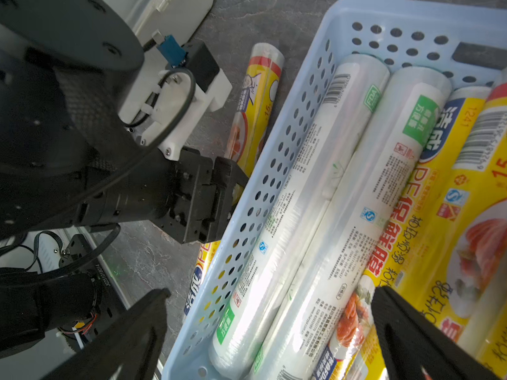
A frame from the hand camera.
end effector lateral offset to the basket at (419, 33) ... right by 11 centimetres
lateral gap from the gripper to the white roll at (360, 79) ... right by 8 centimetres
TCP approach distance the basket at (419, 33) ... 12 centimetres
